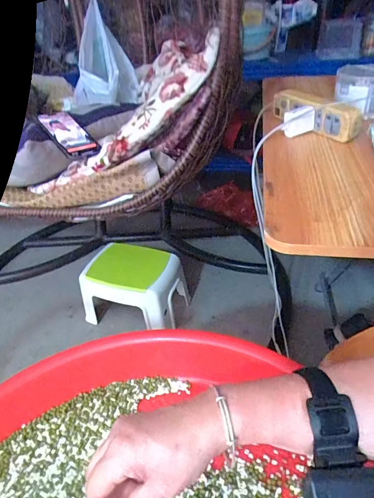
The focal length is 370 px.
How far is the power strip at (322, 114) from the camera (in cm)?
69.0
